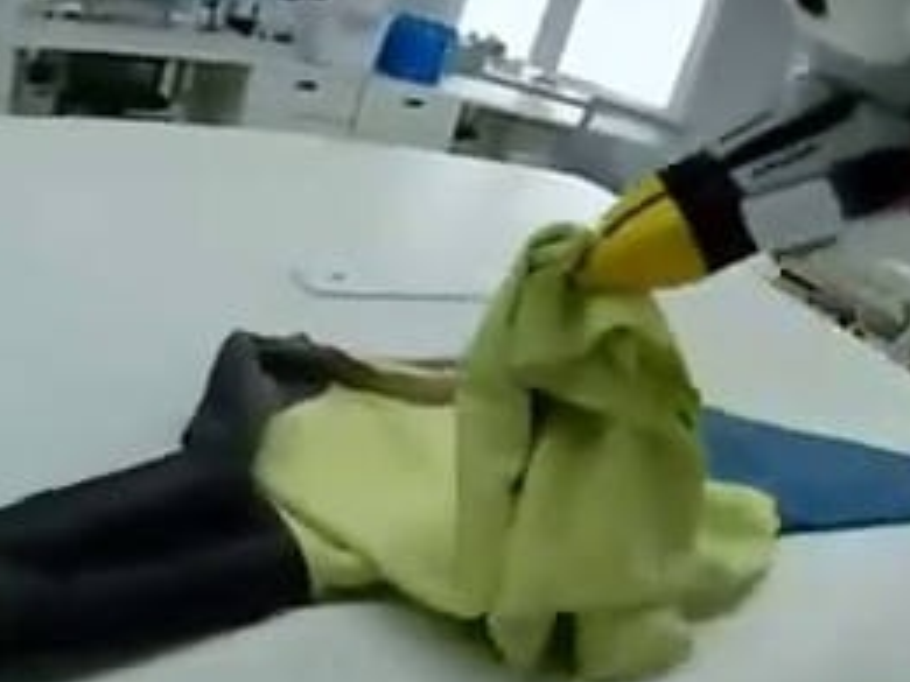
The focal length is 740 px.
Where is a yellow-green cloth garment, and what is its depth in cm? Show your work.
Location: (537, 505)
Edges: (400, 591), (694, 389)
Span in pixels = sqrt((694 - 400)**2 + (591 - 389)**2) = 357 px
True span ~ 13.1 cm
Distance = focal length * true span / span in pixels = 740 * 13.1 / 357 = 27.2 cm
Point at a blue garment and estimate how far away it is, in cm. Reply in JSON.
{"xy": [831, 480], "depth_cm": 49.3}
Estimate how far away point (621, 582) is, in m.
0.26
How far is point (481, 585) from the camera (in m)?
0.26
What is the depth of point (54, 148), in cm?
65.9
